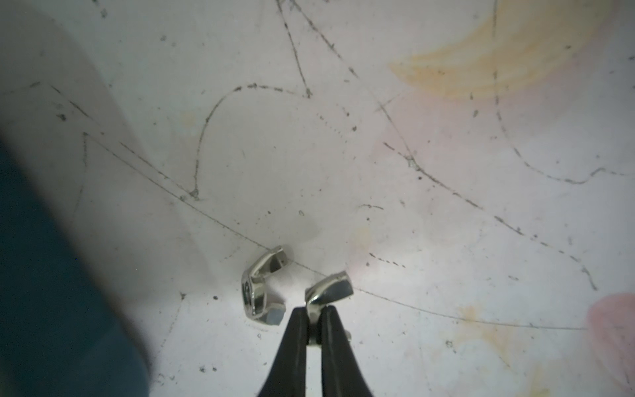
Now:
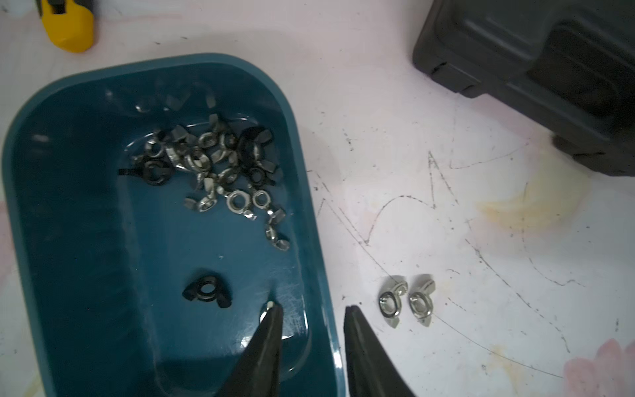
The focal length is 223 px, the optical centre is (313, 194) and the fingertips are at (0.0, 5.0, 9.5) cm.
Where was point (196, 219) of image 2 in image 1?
out of view
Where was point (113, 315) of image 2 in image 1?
out of view
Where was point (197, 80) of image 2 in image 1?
out of view
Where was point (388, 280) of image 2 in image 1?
[253, 250]
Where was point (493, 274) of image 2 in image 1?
[447, 194]
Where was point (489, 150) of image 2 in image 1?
out of view
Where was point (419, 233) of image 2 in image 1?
[290, 154]
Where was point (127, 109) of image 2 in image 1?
out of view
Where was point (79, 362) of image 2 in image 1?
out of view
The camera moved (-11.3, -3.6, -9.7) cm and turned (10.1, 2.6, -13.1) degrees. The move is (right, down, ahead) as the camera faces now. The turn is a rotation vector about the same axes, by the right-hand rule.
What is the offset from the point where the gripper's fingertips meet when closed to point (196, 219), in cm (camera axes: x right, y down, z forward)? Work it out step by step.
Match in image 1: out of view, so can't triangulate
Estimated depth ≈ 19.0 cm
Right of the camera = (x − centre x) × depth ÷ focal length = (196 − 313) × 19.0 ÷ 223 = -10.0 cm
Down from the camera = (y − centre y) × depth ÷ focal length = (219 − 194) × 19.0 ÷ 223 = 2.1 cm
Offset = (right, down, depth) − fingertips = (-10.0, 2.1, 19.0) − (0.0, 5.0, 9.5) = (-10.0, -2.9, 9.5) cm
Would closing now pinch that exact spot? no
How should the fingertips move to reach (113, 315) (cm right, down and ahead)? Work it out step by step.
Match in image 1: out of view, so can't triangulate
Estimated depth ≈ 16.9 cm
Right of the camera ≈ -15.2 cm
Down from the camera ≈ 8.6 cm
Offset = (right, down, depth) − fingertips = (-15.2, 8.6, 16.9) − (0.0, 5.0, 9.5) = (-15.2, 3.6, 7.4) cm
Would closing now pinch that exact spot? no
